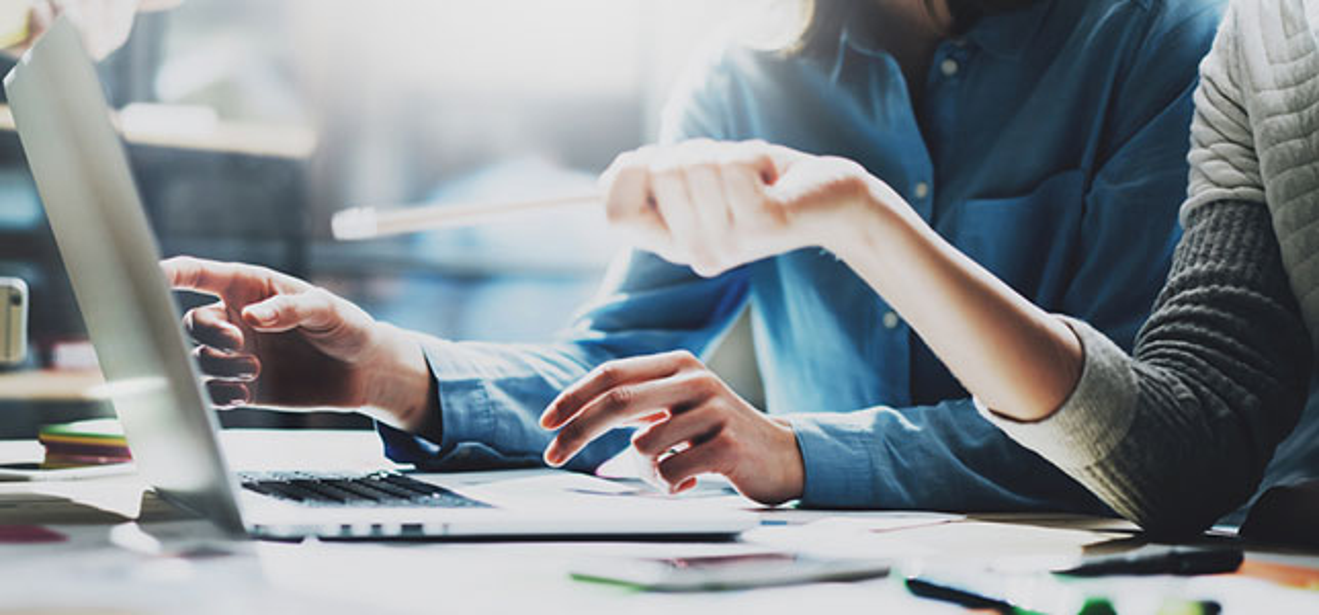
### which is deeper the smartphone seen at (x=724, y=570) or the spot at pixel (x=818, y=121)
spot at pixel (x=818, y=121)

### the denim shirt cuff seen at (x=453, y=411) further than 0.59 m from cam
Yes

